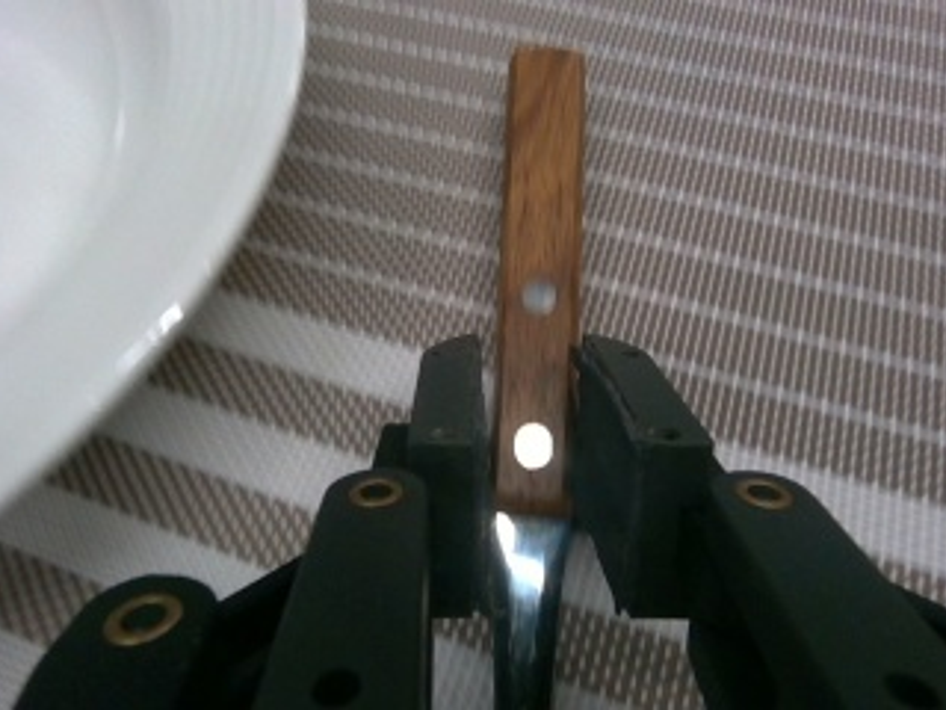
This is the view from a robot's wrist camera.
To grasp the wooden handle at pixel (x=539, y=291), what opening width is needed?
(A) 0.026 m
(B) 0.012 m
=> B
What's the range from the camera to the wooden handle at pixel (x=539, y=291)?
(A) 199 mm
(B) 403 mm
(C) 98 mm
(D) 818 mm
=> C
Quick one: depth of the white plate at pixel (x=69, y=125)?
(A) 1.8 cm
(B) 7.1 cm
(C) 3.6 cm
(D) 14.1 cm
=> D
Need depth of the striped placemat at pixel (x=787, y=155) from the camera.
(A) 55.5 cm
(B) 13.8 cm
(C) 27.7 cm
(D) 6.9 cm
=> B
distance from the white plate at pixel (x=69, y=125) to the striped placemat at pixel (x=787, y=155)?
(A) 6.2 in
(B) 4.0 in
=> A
